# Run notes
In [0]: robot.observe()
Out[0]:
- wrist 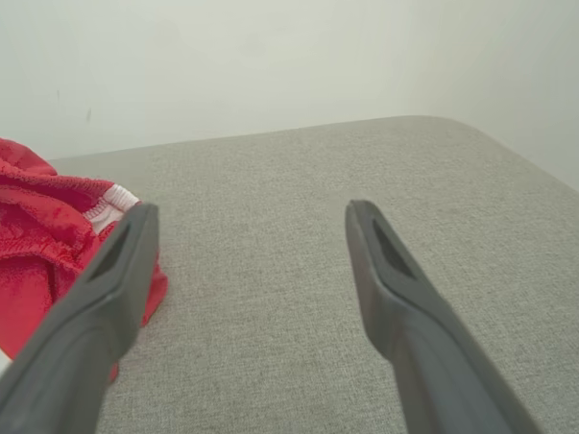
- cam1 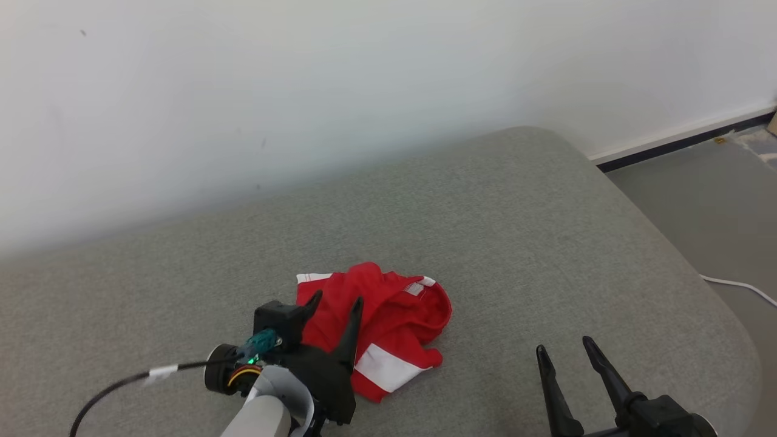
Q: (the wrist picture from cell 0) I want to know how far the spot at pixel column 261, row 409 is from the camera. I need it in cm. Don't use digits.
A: Twenty-four centimetres.
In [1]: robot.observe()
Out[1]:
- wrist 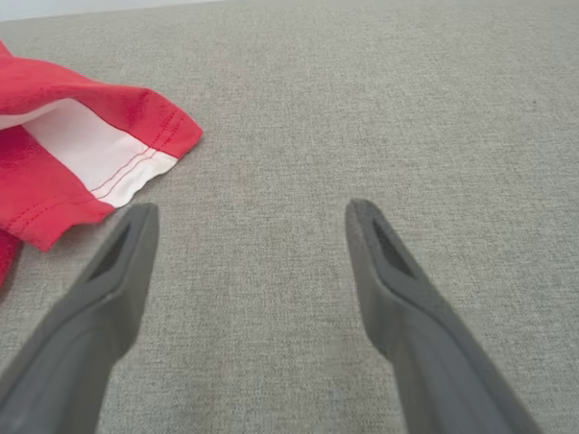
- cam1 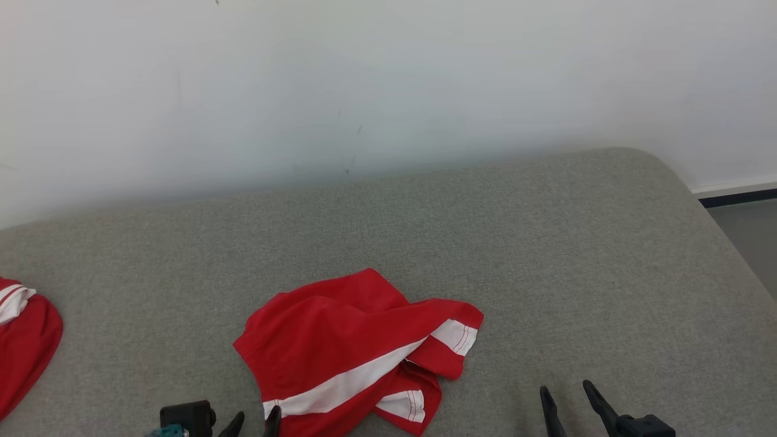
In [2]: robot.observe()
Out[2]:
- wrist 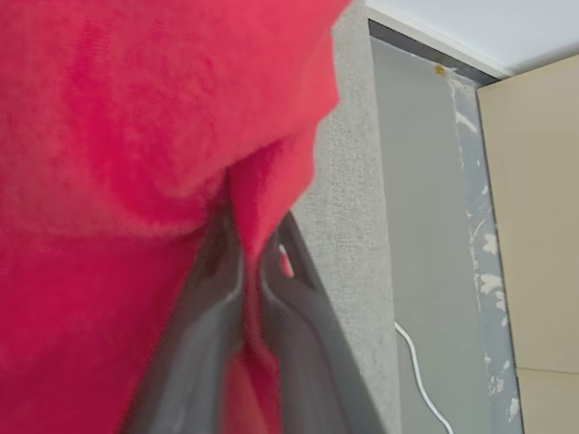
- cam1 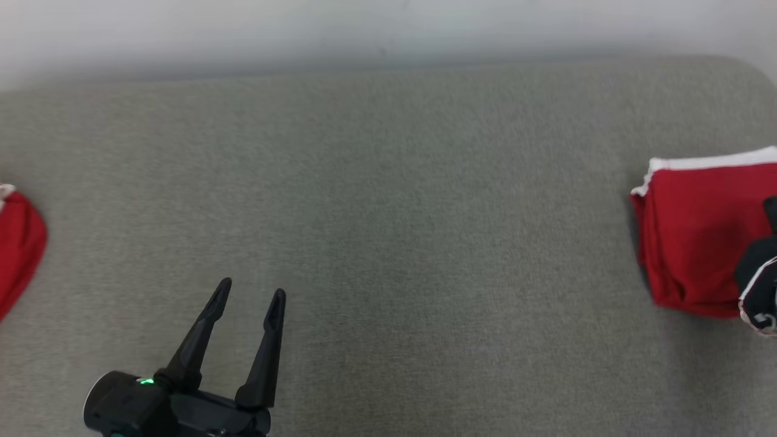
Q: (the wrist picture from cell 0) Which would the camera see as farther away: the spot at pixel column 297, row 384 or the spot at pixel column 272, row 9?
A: The spot at pixel column 272, row 9.
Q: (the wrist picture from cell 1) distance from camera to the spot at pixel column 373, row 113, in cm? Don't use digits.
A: Twenty-six centimetres.
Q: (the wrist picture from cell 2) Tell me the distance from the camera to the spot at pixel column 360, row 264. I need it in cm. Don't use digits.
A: Twenty-three centimetres.
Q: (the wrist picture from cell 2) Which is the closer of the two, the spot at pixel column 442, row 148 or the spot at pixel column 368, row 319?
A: The spot at pixel column 368, row 319.
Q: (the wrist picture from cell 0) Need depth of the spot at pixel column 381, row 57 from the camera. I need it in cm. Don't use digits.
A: Sixty-nine centimetres.
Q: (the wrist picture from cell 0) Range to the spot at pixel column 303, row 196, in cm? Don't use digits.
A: Forty centimetres.
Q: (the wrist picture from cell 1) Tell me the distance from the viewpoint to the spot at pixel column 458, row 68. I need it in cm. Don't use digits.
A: Thirty centimetres.
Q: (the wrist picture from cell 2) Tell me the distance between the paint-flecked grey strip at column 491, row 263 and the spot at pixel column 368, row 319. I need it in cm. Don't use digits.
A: Eighty-one centimetres.
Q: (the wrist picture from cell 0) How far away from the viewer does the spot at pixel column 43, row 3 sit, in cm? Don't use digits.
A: Fifty-eight centimetres.
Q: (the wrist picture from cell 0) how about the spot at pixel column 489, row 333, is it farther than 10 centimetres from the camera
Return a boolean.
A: True
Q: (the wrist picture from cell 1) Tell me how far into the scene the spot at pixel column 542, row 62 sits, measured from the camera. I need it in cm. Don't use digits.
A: Thirty-one centimetres.
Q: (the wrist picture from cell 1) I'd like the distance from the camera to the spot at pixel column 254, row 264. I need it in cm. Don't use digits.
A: Twenty centimetres.
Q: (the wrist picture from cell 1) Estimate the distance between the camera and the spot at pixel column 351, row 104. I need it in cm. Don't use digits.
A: Twenty-seven centimetres.
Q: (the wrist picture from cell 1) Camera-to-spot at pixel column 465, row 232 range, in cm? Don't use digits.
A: Twenty-one centimetres.
